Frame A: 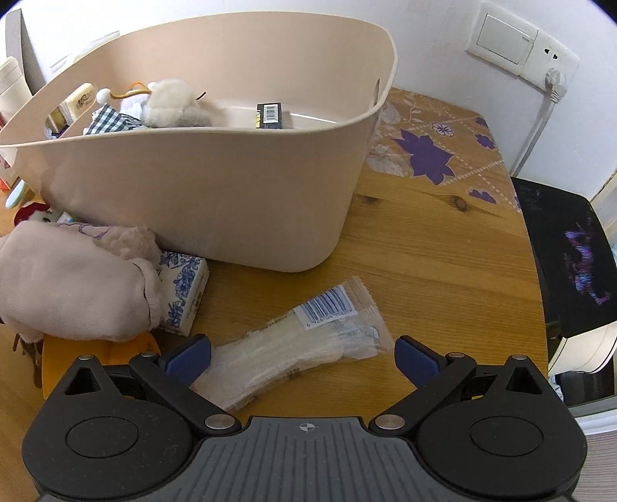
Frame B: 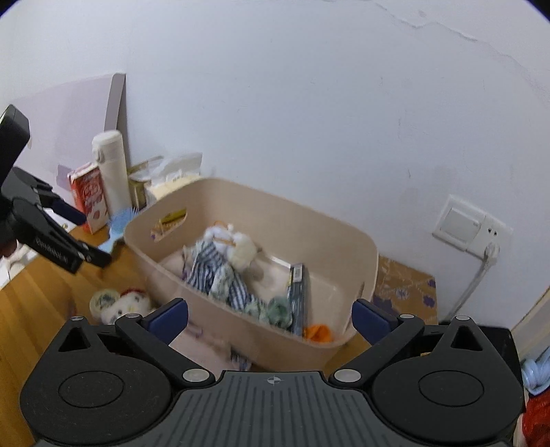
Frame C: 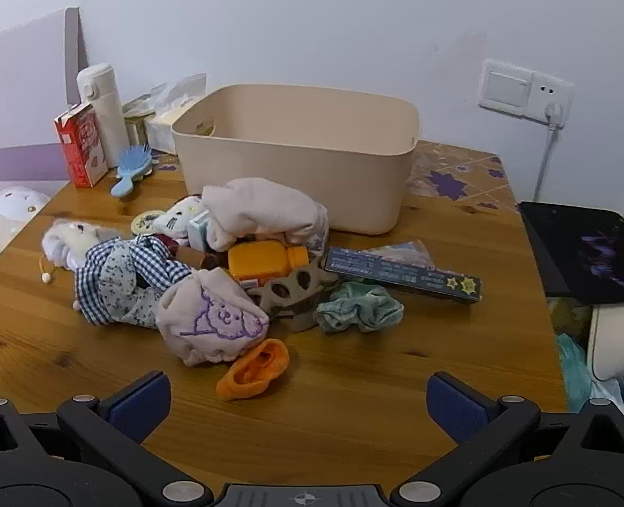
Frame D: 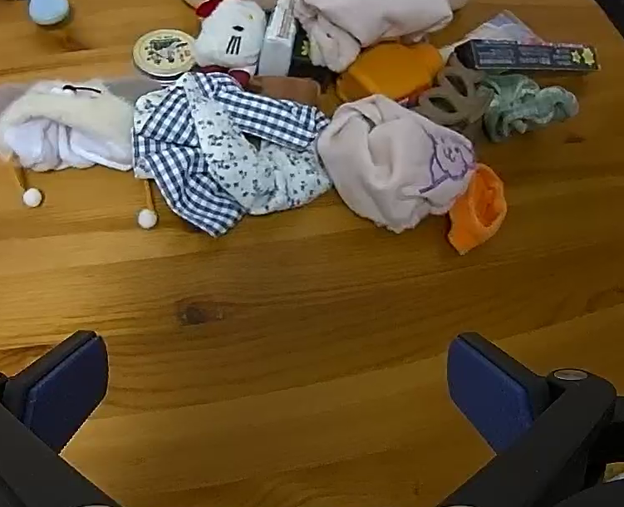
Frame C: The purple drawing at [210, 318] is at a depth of 0.33m.
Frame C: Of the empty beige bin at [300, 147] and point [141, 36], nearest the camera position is the empty beige bin at [300, 147].
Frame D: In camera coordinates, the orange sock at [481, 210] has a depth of 0.44m.
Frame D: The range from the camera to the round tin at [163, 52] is 0.46m.
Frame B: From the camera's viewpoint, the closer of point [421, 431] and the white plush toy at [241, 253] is point [421, 431].
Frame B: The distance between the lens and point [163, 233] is 0.39m.
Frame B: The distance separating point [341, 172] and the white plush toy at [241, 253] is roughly 0.25m.
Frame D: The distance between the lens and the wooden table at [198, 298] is 0.38m.
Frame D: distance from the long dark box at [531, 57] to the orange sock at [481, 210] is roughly 0.18m
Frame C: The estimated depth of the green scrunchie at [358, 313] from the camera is 0.35m.
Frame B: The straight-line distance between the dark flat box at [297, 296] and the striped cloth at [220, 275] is 0.12m.
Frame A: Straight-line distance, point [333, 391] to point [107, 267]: 0.14m.
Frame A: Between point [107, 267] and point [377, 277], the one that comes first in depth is point [107, 267].
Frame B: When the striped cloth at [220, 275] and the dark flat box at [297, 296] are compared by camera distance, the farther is the dark flat box.
